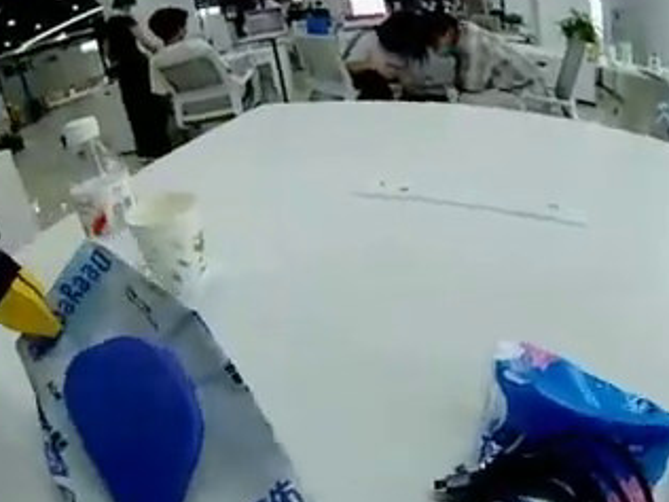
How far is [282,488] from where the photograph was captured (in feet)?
0.571

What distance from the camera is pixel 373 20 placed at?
9.931ft

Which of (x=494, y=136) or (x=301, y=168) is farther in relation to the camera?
(x=494, y=136)

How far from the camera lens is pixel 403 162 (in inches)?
26.74

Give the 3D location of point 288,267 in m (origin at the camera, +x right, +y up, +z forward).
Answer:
(-0.044, -0.016, 0.430)

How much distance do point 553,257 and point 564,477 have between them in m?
0.262

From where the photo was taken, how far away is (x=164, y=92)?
2.824 meters

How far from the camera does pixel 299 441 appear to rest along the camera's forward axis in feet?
0.826

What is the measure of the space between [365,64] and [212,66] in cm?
96.9

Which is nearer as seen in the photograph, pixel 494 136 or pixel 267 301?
pixel 267 301

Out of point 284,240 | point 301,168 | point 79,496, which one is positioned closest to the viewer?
point 79,496

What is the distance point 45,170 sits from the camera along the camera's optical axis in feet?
13.357

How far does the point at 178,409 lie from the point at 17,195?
2.111 metres

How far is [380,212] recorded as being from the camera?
0.527 meters

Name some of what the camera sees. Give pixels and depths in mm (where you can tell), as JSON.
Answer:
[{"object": "paper cup", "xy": [168, 231], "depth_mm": 371}, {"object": "clear bottle", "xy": [89, 181]}, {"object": "coiled black cable", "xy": [576, 445]}, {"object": "white-and-blue packet", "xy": [151, 437], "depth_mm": 195}, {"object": "thin white strip", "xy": [471, 204], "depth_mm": 534}]

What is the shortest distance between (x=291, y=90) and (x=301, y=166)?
3178 millimetres

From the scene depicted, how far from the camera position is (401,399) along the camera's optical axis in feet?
0.912

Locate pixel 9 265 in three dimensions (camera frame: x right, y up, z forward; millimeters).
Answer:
(-193, -2, 218)
